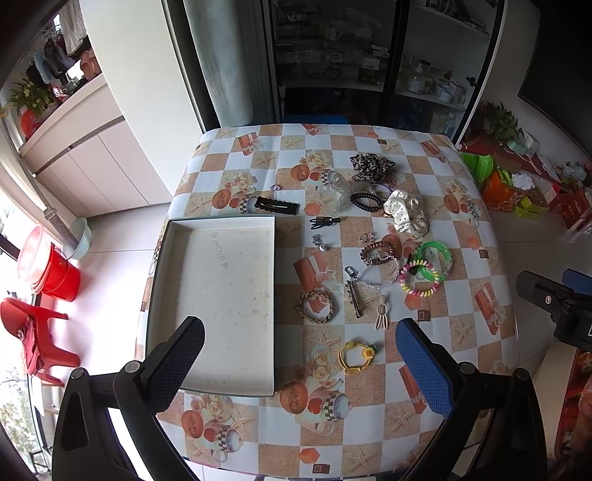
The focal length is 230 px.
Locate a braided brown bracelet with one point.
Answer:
[317, 306]

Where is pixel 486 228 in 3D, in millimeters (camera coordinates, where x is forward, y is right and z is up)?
(385, 425, 54)

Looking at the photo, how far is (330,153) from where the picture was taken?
19.74 inches

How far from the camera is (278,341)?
1.072 feet

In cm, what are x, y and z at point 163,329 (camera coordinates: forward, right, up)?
(32.5, -23.1, -13.1)

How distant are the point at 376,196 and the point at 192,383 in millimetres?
482

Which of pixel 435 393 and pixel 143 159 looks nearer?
pixel 435 393

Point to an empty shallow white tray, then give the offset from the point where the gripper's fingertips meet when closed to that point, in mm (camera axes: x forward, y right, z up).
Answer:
(222, 281), offset (234, -127, -13)

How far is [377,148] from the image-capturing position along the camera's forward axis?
1.667 feet

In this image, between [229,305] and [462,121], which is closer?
[229,305]

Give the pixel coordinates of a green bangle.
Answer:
(435, 259)

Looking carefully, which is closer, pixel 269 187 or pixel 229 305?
pixel 229 305

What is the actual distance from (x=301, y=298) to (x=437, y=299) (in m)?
0.238

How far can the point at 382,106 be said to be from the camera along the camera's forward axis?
2.637 feet

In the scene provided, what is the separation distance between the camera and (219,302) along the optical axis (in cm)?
34.9

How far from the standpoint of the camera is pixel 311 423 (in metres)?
0.268

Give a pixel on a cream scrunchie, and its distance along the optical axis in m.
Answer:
(407, 214), 0.360 m

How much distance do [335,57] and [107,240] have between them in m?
1.606

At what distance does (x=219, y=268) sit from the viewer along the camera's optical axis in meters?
0.375

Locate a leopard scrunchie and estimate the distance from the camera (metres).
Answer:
(371, 164), 0.430 metres

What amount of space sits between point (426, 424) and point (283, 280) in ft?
1.145

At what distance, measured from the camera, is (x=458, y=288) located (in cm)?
34.5

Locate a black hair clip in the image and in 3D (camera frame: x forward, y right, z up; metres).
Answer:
(276, 206), at (0.432, -0.043, 0.090)
